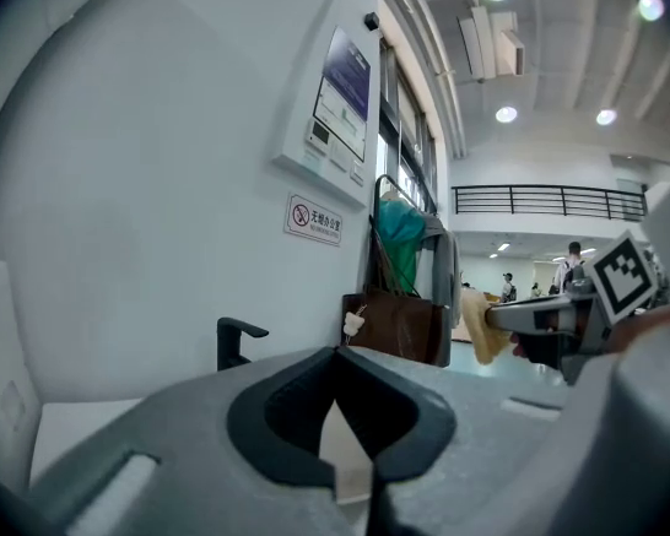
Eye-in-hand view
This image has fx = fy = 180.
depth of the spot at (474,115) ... 352.7 cm
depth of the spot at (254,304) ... 43.2 cm
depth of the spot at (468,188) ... 444.8 cm
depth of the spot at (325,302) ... 64.2 cm
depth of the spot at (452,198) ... 469.4 cm
